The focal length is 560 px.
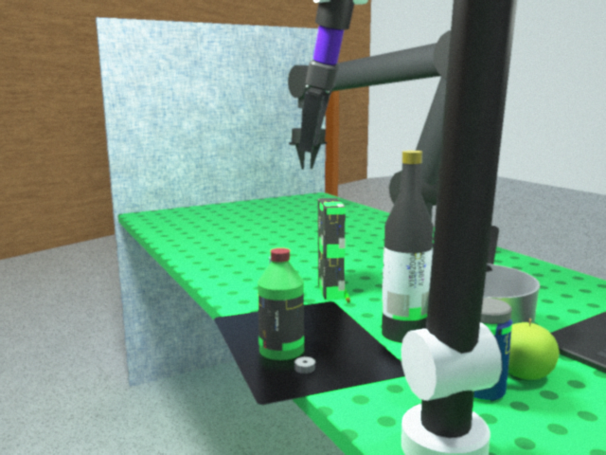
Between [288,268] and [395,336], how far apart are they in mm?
214

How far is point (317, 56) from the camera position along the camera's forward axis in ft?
2.928

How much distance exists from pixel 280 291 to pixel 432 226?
25.6 cm

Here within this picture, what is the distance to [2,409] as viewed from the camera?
1825mm

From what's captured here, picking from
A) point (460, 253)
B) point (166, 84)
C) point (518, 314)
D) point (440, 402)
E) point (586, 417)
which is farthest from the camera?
point (166, 84)

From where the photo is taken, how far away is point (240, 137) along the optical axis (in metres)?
1.964

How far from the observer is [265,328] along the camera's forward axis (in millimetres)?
834

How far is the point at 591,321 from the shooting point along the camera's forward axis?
0.941m

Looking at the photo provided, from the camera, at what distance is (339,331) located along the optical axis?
935 millimetres

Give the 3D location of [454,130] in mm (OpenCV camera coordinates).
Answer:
(139, -89, 515)

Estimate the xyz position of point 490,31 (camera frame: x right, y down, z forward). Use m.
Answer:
(0.160, -0.168, 0.480)

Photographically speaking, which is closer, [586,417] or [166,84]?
[586,417]

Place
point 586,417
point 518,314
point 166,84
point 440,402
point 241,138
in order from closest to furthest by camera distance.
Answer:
point 440,402, point 586,417, point 518,314, point 166,84, point 241,138

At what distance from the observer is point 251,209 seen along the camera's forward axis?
1880 mm

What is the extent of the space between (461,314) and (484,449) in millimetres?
156

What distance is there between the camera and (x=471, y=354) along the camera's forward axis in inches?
22.51

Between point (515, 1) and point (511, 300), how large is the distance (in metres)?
0.476

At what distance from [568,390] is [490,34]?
1.677 ft

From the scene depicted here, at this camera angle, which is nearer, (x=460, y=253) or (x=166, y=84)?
(x=460, y=253)

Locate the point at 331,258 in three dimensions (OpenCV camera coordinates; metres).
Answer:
(0.055, 0.058, 1.056)

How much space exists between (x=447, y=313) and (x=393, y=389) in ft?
0.784

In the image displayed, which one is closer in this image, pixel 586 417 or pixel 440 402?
pixel 440 402

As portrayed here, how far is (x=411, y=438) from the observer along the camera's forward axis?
1.973ft
